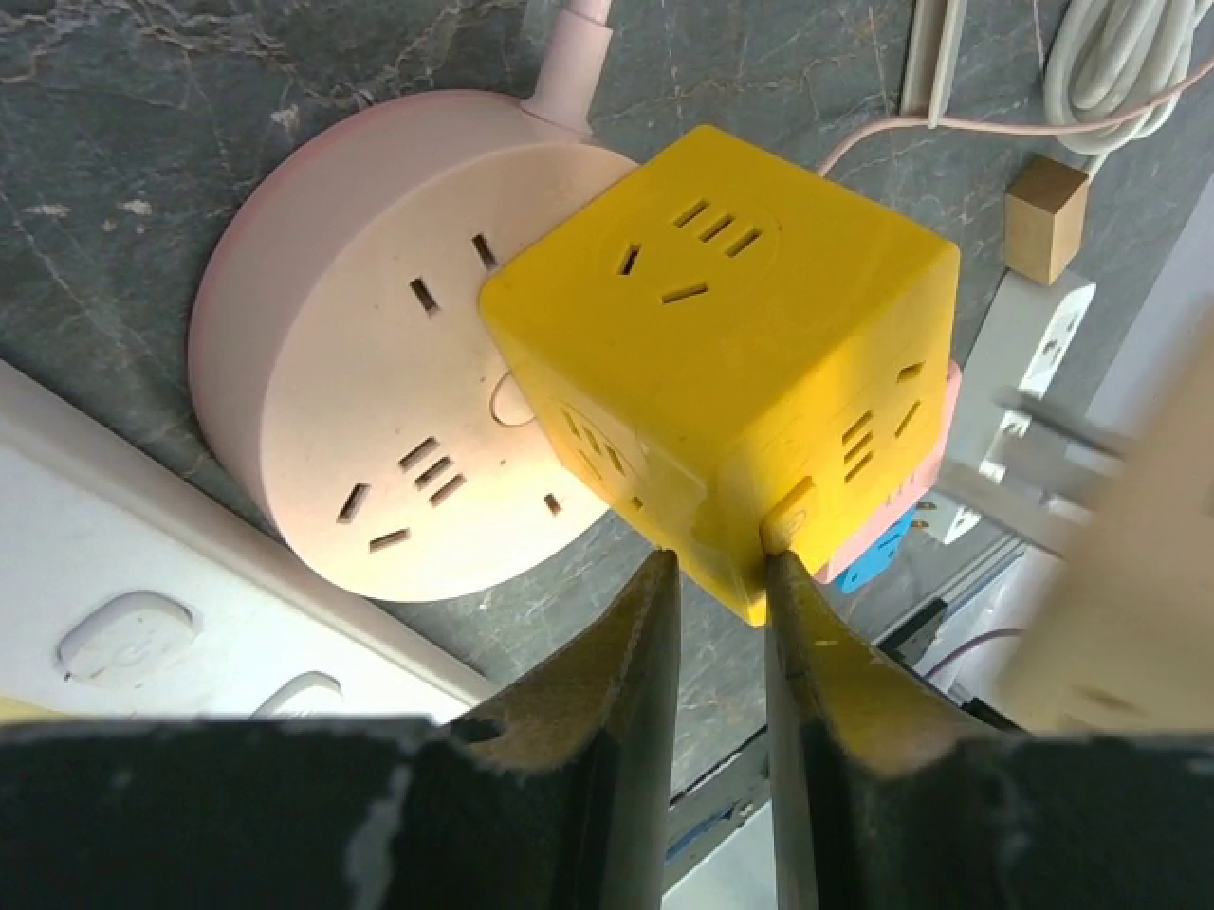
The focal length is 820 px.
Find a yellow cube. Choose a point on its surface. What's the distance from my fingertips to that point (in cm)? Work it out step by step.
Where the fingertips would meet: pixel (716, 561), depth ≈ 14.9 cm
Yellow cube: pixel (721, 321), depth ≈ 12.8 cm
Ahead = object depth − fingertip depth = 12.8 − 14.9 = -2.1 cm
Right of the fingertips ≈ 0.1 cm
Down from the fingertips ≈ -4.0 cm
Straight-line distance = √(ahead² + right² + down²) = √((-2.1)² + 0.1² + (-4.0)²) = 4.5 cm
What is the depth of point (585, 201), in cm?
14.8
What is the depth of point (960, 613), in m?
0.73
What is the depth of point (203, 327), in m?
0.13
